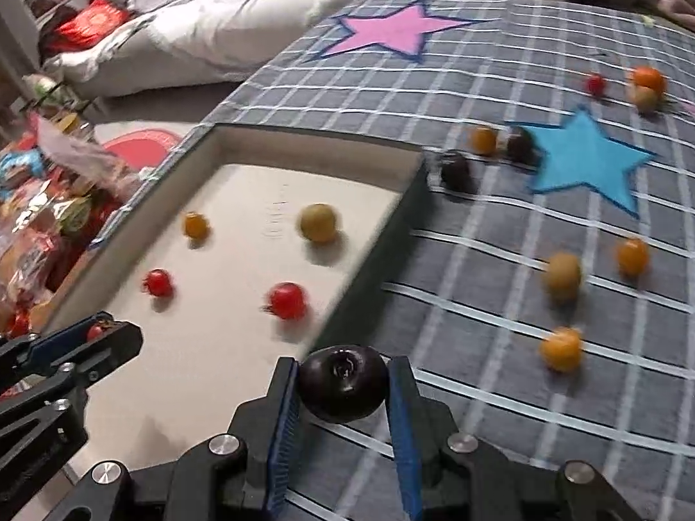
If the dark purple round fruit located at x=344, y=381 is struck on the side facing away from the orange fruit located at x=633, y=254, which way does it get knocked from the camera's view, left or right?
=> right
Of the statements the dark purple round fruit located at x=344, y=381 is nearer or the orange fruit located at x=633, y=254 is nearer, regarding closeness to the lens, which one holds?
=> the dark purple round fruit is nearer
In a horizontally flipped copy of this photo, is the tan round fruit located at x=319, y=222 to the right or left of the orange fruit located at x=633, y=254?
=> right
